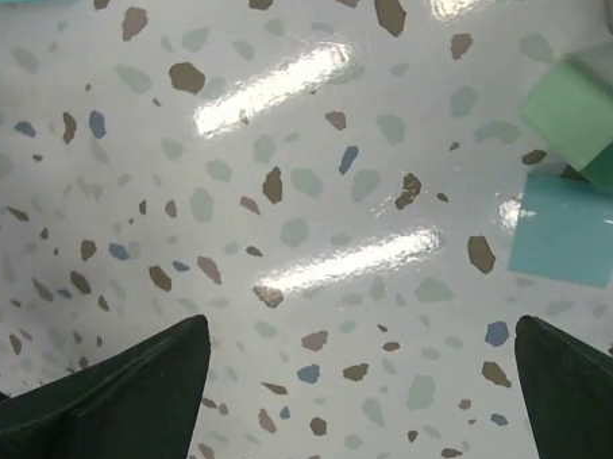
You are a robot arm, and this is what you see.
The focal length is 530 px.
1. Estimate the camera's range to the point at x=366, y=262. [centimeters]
Its depth is about 28.3 centimeters.
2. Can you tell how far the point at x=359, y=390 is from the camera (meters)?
Depth: 0.317 meters.
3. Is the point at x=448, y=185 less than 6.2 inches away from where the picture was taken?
no
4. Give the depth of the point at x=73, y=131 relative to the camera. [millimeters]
Roughly 333 millimeters from the viewpoint.
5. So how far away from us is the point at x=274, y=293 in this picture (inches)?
12.5 inches, roughly.
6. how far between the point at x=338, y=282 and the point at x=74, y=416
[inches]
It's about 8.5 inches.
